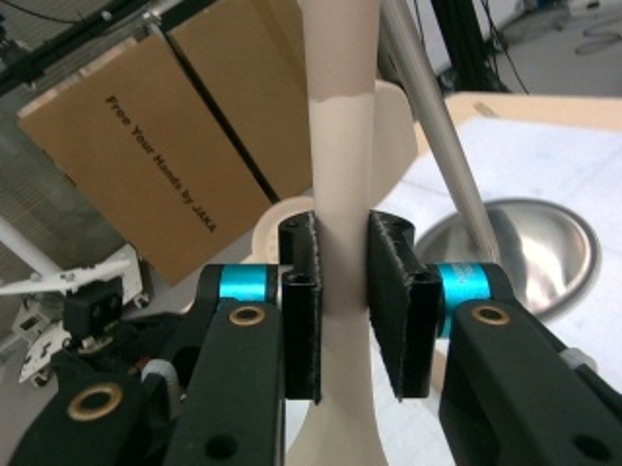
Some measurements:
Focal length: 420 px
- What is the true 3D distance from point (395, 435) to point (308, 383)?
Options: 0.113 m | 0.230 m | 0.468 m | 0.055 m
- 0.230 m
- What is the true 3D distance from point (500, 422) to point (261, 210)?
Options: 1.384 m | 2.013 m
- 2.013 m
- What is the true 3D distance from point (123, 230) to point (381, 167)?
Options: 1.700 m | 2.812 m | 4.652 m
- 1.700 m
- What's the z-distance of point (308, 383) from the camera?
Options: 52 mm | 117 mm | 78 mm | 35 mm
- 78 mm
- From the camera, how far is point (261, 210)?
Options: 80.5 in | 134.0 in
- 80.5 in
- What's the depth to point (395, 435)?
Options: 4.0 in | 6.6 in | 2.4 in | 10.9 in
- 10.9 in
